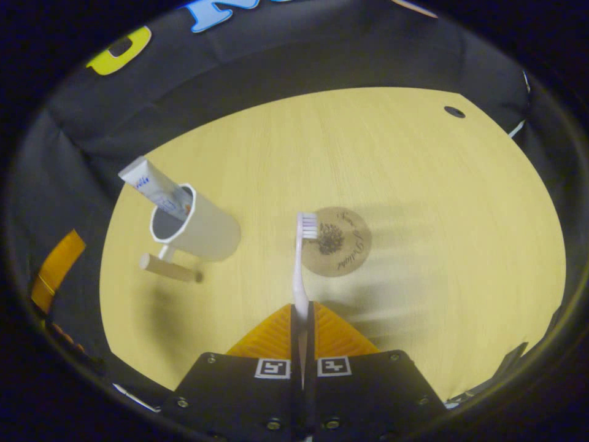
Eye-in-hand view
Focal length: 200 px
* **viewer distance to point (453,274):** 0.174 meters
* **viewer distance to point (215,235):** 0.228 meters
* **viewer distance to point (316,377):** 0.056 meters
